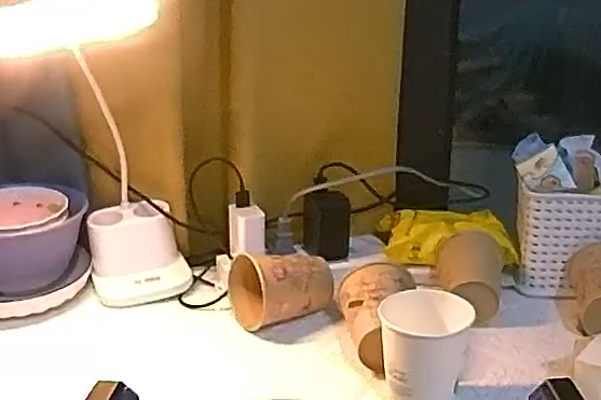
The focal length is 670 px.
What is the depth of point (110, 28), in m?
0.508
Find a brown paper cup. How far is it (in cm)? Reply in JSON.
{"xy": [273, 290], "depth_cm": 58.3}
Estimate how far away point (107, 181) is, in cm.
68.5
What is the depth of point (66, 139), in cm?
66.9
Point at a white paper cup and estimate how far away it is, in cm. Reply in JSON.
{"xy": [423, 325], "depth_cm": 49.2}
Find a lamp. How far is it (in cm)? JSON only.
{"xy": [135, 261], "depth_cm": 67.1}
